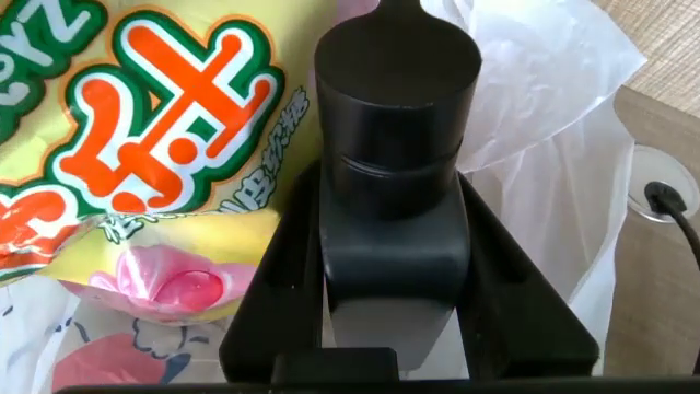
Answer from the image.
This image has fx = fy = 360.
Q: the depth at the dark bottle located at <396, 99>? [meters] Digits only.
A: 0.059
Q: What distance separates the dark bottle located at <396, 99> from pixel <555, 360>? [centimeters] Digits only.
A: 5.5
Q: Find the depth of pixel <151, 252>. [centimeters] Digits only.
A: 10.6
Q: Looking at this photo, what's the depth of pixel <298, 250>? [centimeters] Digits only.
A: 9.1
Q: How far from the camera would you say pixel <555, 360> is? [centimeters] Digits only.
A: 6.5
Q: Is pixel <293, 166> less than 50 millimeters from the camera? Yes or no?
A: no
